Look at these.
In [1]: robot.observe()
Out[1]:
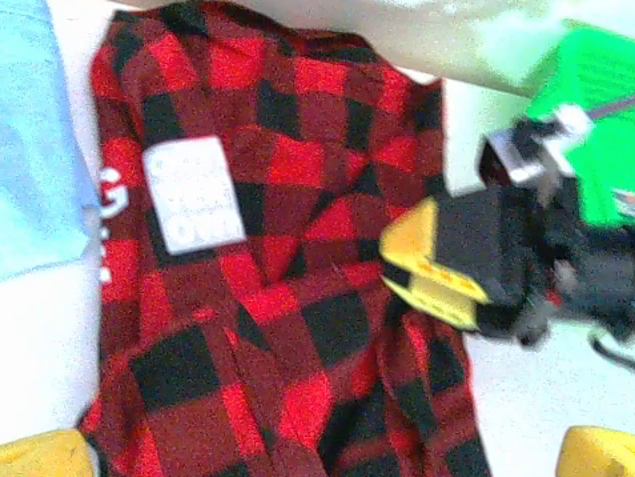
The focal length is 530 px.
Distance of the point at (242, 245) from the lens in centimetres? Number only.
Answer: 33.5
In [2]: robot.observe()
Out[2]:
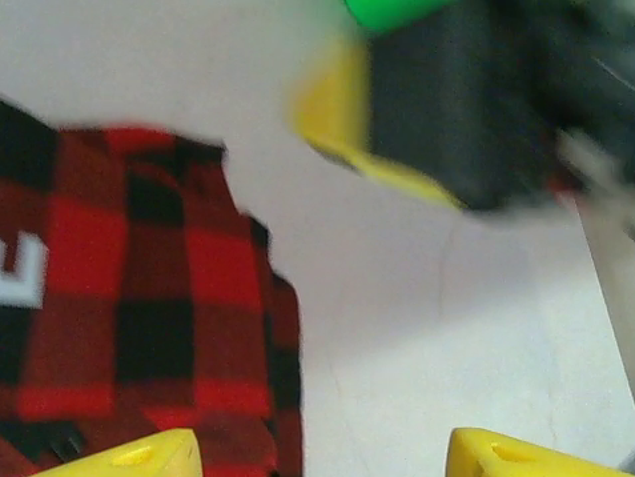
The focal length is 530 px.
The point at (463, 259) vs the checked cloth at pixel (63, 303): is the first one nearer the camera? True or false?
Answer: false
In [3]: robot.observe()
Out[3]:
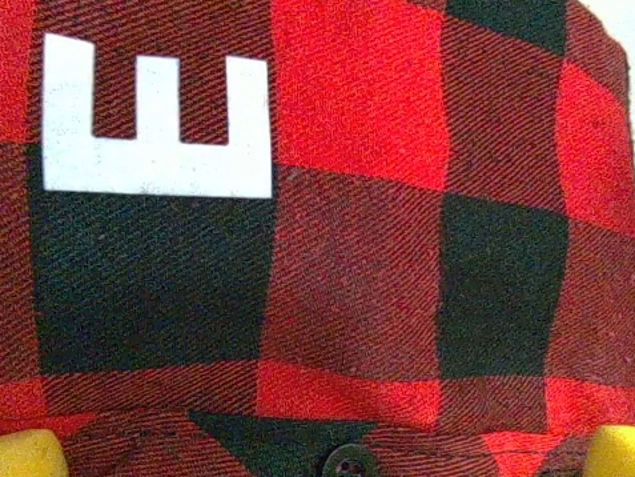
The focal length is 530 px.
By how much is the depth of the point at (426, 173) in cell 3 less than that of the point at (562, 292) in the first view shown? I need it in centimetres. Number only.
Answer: 14.1
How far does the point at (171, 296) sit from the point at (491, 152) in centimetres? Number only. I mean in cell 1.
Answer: 21.5
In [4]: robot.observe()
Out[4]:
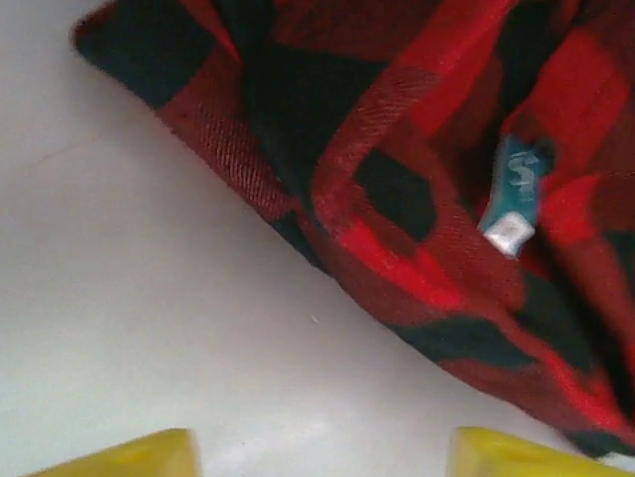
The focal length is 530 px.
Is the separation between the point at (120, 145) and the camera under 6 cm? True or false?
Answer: false
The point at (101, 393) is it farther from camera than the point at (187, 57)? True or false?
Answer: true
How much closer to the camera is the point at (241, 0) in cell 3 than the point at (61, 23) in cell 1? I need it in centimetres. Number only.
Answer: 27.2
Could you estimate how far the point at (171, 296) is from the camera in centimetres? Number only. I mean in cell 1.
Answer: 30.4
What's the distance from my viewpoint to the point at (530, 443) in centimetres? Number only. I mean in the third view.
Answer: 12.2
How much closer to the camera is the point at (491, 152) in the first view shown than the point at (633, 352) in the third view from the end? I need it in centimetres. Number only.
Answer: 34.5
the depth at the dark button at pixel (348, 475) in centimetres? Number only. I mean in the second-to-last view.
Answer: 10.4
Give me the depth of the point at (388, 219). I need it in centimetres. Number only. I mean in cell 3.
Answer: 10.6
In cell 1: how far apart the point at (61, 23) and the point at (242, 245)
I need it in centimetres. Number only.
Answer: 20.7
